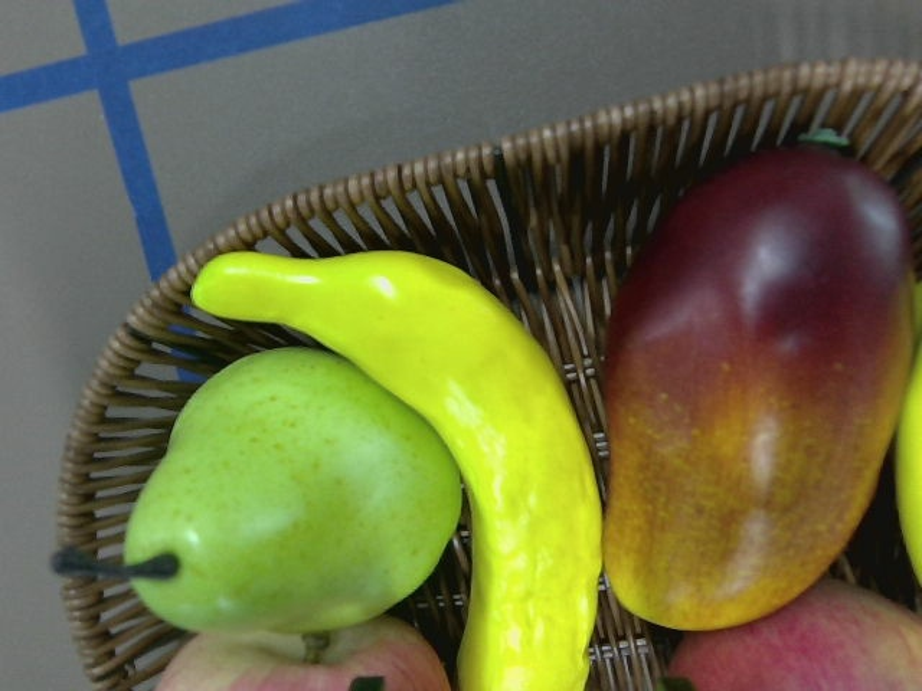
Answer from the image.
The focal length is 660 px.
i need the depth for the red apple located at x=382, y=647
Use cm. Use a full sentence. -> Looking through the camera, the red apple located at x=382, y=647 is about 17.6 cm away.
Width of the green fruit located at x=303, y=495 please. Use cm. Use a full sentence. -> The real-world width of the green fruit located at x=303, y=495 is close to 6.9 cm.
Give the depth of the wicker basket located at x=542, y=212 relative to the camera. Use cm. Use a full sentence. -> The wicker basket located at x=542, y=212 lies at roughly 16.8 cm from the camera.
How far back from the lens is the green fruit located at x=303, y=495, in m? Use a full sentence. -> The camera sees the green fruit located at x=303, y=495 at a depth of 0.142 m.
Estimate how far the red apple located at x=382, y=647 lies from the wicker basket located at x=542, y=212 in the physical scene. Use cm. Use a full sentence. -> The vector from the wicker basket located at x=542, y=212 to the red apple located at x=382, y=647 has a length of 12.2 cm.
